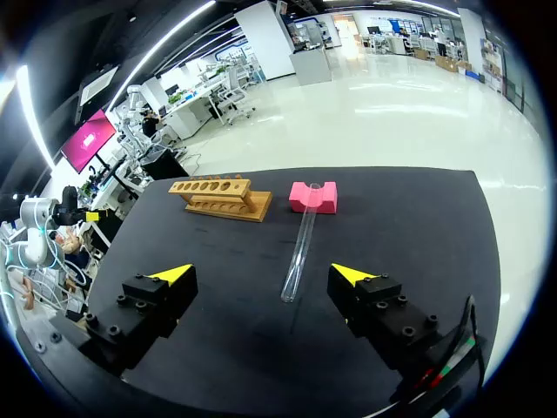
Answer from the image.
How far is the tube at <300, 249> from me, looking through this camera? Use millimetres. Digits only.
291
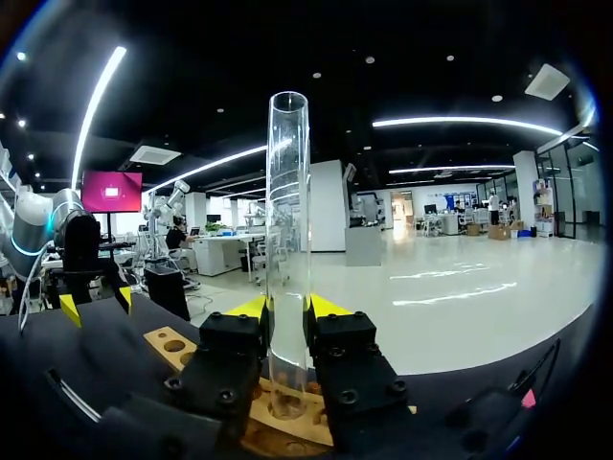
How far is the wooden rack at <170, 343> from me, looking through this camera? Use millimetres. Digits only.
144
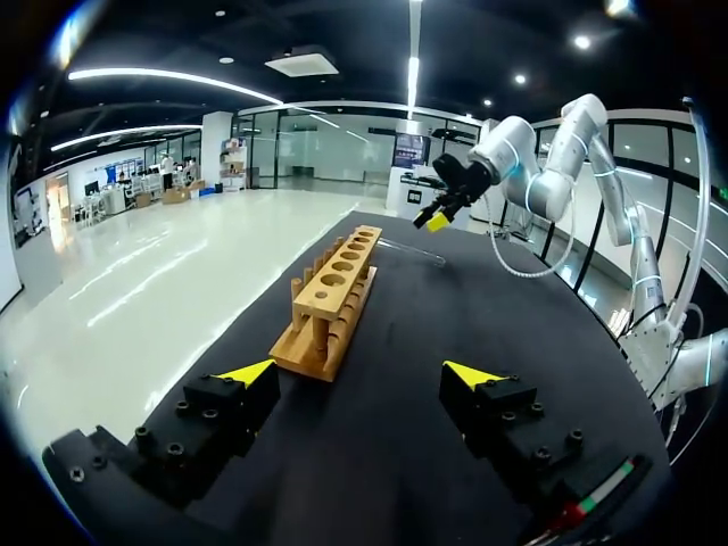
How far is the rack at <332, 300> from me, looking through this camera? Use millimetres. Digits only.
189
